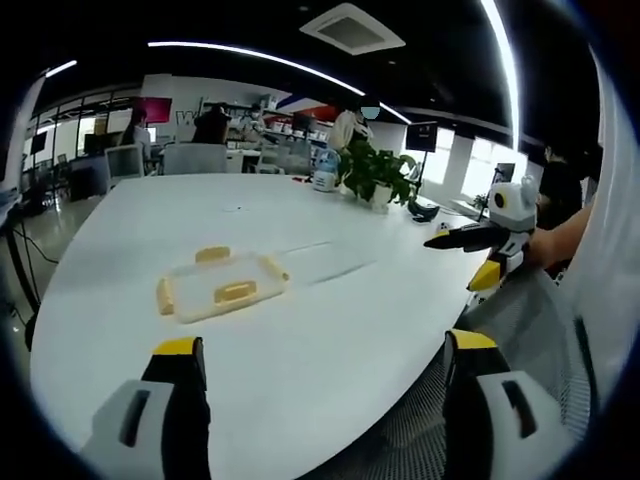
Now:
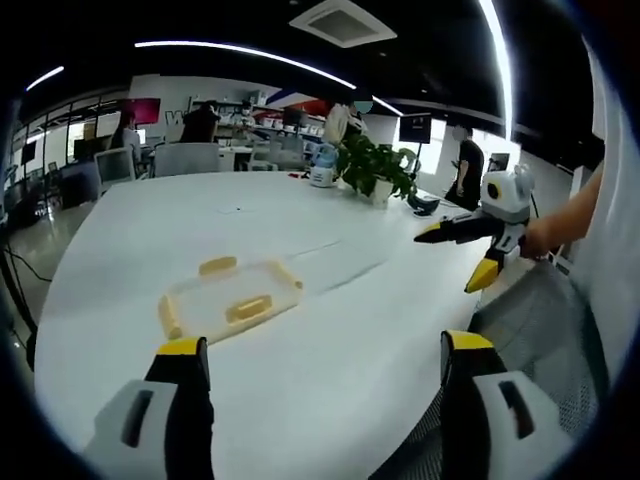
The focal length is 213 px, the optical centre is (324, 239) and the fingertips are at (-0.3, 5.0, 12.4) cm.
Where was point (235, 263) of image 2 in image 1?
[229, 254]
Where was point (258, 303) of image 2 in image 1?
[243, 287]
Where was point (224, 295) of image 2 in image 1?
[215, 280]
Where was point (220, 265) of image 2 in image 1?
[215, 255]
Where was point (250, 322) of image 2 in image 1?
[236, 304]
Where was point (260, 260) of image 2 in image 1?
[253, 254]
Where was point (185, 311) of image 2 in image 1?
[178, 291]
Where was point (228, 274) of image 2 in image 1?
[222, 263]
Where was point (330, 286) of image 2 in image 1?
[316, 279]
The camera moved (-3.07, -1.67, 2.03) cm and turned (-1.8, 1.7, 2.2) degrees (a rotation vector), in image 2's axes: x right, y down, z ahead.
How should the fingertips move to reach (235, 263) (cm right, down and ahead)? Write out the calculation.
In image 1: (229, 254)
Lens distortion: too large to triangulate
Depth ~ 30.0 cm
Right of the camera ~ -13.5 cm
Down from the camera ~ 3.6 cm
Offset = (right, down, depth) - fingertips = (-13.5, 3.6, 30.0) - (-0.3, 5.0, 12.4) = (-13.2, -1.4, 17.6) cm
Between the fingers? no
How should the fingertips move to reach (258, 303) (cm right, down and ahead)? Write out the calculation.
In image 1: (243, 287)
Lens distortion: too large to triangulate
Depth ~ 22.7 cm
Right of the camera ~ -7.6 cm
Down from the camera ~ 7.3 cm
Offset = (right, down, depth) - fingertips = (-7.6, 7.3, 22.7) - (-0.3, 5.0, 12.4) = (-7.3, 2.3, 10.3) cm
Between the fingers? no
